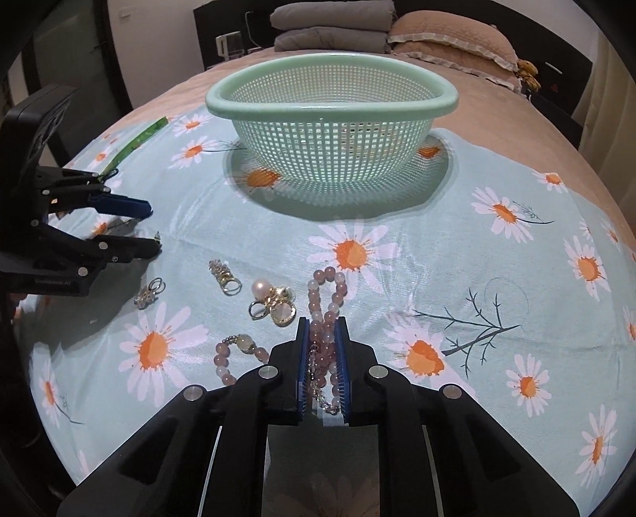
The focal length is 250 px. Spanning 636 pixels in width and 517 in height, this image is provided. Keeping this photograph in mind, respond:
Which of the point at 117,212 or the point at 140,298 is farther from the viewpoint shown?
the point at 117,212

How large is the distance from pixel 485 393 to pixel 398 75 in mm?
288

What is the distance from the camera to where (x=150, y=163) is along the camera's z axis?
22.3cm

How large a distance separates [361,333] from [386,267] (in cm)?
4.2

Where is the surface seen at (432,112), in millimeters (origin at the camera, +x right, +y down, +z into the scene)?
(66, -87, 109)

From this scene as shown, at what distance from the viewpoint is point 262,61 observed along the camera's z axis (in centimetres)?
67.9

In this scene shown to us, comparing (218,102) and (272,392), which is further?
(218,102)

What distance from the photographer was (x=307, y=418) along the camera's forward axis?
0.311ft

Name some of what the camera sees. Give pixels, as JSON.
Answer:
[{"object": "pink bead bracelet", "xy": [324, 318]}, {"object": "basket", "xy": [332, 102]}]

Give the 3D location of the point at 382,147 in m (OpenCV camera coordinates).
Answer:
(0.041, -0.073, 0.137)

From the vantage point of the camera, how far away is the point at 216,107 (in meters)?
0.12

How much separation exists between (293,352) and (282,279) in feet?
0.18

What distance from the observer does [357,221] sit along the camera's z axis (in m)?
0.16

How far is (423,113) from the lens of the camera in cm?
10.7

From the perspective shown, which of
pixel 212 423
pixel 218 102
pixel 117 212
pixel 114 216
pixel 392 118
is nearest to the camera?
pixel 212 423

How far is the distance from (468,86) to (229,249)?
775 mm

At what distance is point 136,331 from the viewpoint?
0.384 ft

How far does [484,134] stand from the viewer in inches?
9.64
